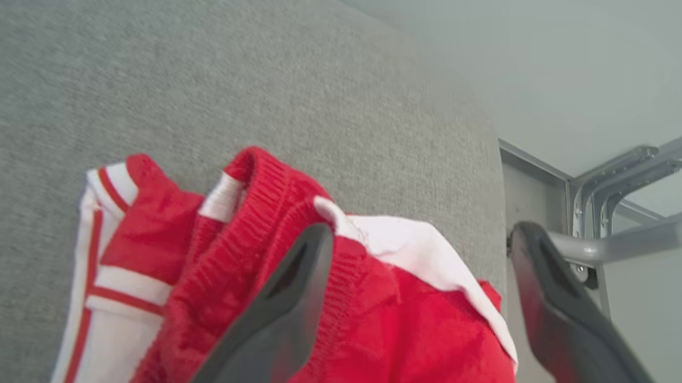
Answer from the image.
From the camera's point of view, is the surface at (454,98) or the surface at (26,95) farther away? -> the surface at (454,98)
Which of these two is further from the camera: the surface at (427,210), the surface at (547,261)? -> the surface at (427,210)
Tell me how far it is between the surface at (26,95) and the surface at (301,109). Roughly is fine. -> 5in
Could you estimate how far the surface at (216,145) is from the camera? Roughly is fine. -> 10in
Estimate the distance that separates the surface at (547,261) and the surface at (60,20). Roughly is fine. -> 10in
How far off is the surface at (301,109) from whoever took this picture? Roughly is fine. -> 11in
is the surface at (60,20) closer than 6in to the camera
(Y/N) -> N
